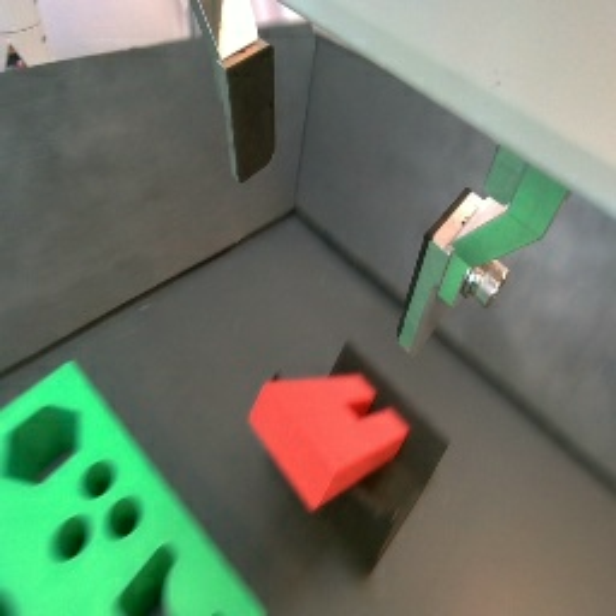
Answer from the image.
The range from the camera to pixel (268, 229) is 0.549 metres.
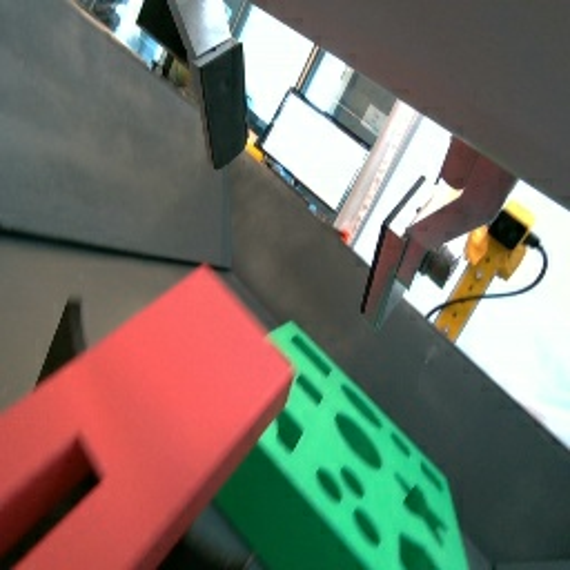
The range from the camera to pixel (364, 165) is 2.529 metres.
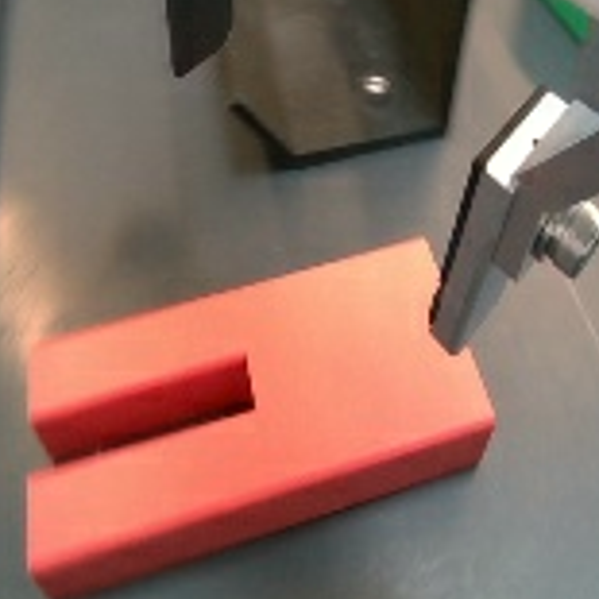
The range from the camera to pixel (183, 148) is 0.294 metres.
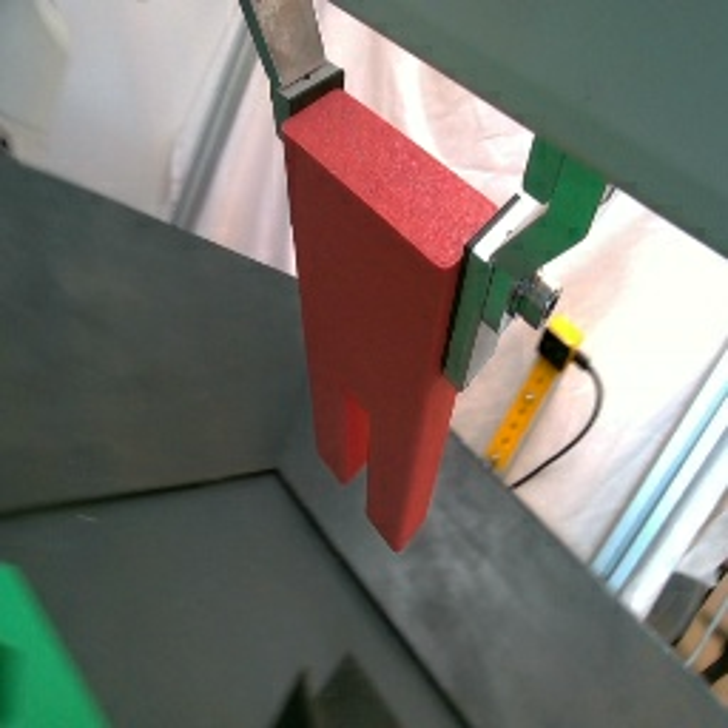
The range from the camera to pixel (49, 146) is 0.824 metres.
